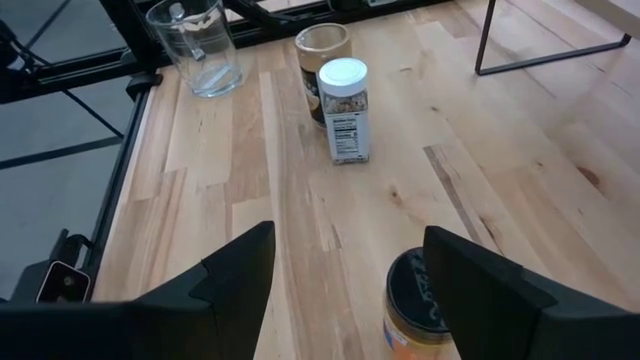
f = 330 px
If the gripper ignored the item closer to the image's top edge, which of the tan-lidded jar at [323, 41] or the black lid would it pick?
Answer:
The black lid
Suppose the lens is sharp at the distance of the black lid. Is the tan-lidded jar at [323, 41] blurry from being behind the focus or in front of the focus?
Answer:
Behind the focus
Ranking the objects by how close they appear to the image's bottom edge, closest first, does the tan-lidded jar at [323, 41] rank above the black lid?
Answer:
No
